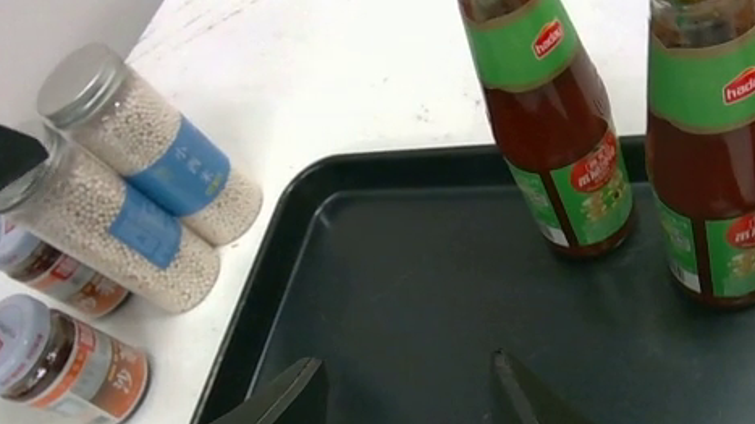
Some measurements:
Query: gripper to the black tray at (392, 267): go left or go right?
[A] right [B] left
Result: B
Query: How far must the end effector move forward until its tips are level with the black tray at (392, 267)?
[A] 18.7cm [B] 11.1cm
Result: A
